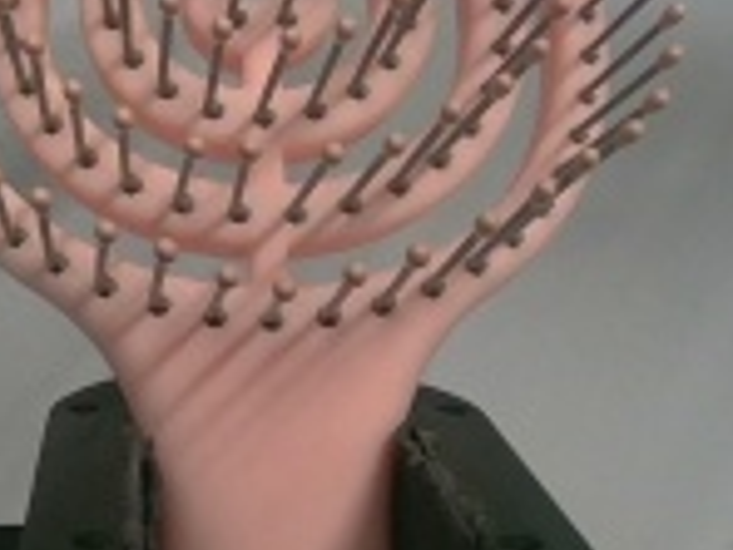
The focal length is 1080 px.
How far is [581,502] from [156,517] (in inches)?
4.44

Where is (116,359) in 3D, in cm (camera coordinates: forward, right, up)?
(9.0, -2.2, -0.7)

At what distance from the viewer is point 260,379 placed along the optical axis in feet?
0.298

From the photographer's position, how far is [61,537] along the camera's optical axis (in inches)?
2.94

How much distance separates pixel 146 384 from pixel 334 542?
0.82 inches

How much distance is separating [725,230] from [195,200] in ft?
0.563

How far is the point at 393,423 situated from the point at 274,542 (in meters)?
0.015

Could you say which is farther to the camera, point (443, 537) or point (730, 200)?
point (730, 200)

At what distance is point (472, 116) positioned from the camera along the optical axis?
0.091 meters

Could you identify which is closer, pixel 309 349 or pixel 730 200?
pixel 309 349

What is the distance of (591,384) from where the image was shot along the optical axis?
0.205 meters

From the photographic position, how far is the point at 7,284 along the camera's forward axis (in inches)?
7.68

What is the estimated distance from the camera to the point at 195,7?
3.54 inches

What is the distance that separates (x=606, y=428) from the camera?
199 millimetres

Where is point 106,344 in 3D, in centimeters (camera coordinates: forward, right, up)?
(9.0, -2.2, -0.6)

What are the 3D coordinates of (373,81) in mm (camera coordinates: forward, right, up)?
(90, 0, 15)

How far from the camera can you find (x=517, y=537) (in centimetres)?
7.9

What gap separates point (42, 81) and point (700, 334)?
0.161 metres

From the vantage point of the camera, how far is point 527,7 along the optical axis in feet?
0.309
